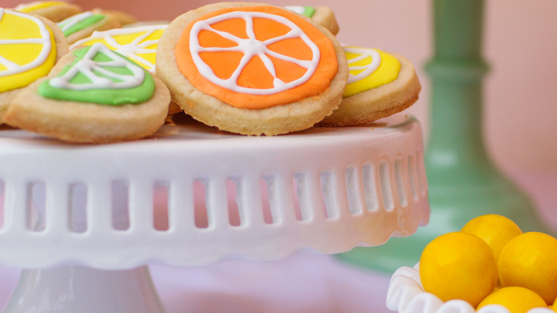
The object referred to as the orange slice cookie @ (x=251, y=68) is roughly 6.4 cm long.
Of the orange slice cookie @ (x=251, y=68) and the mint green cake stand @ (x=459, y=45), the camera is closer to the orange slice cookie.
